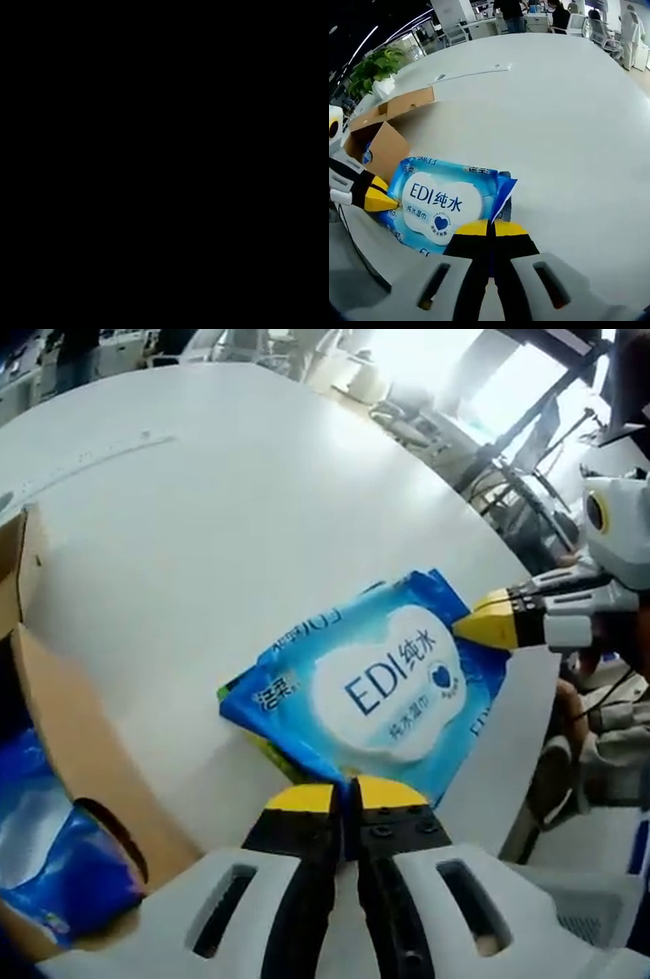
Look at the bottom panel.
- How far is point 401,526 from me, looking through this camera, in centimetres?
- 30.6 cm, roughly.
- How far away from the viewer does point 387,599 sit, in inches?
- That's 6.7 in.
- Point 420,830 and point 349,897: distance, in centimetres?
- About 11.7 cm apart.
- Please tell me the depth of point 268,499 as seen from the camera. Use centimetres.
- Its depth is about 24.5 cm.
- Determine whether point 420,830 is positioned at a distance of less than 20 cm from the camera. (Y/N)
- Y.
